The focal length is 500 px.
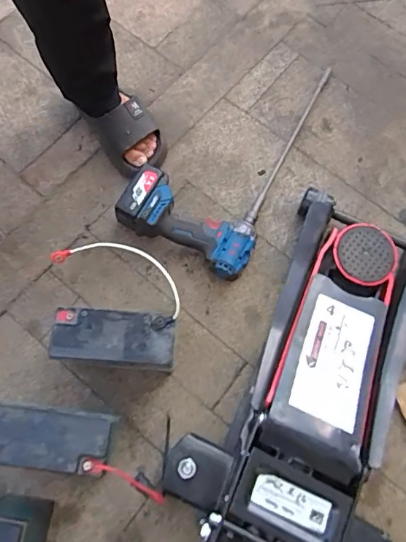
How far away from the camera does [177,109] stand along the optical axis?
3.255 feet

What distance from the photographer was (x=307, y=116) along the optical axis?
1.001m

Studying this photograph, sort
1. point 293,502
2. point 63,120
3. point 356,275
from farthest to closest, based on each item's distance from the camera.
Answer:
1. point 63,120
2. point 356,275
3. point 293,502

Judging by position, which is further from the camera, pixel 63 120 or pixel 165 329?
pixel 63 120

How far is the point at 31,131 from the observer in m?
0.961

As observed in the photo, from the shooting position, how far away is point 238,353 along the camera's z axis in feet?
2.912

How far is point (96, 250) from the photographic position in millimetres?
919

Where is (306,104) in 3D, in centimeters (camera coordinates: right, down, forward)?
(21.5, -34.9, 100.7)

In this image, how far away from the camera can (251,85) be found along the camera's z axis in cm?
100.9

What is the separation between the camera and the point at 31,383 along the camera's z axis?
852 mm

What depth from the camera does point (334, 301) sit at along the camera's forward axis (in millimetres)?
848

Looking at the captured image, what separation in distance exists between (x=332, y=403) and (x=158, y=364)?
0.863 ft

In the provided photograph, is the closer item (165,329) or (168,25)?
(165,329)

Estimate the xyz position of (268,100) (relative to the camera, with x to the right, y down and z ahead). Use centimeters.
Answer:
(13.6, -35.7, 100.3)

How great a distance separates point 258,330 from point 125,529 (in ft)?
1.205

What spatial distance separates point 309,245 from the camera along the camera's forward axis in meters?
0.856

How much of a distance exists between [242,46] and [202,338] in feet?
2.061

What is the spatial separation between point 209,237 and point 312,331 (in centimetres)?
23.4

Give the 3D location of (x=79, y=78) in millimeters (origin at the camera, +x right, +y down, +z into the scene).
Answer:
(-209, -326, 804)

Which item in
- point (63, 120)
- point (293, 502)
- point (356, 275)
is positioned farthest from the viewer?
point (63, 120)

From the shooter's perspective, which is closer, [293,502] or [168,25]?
[293,502]

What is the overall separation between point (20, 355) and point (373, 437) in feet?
1.869

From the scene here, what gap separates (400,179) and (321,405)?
1.618 ft
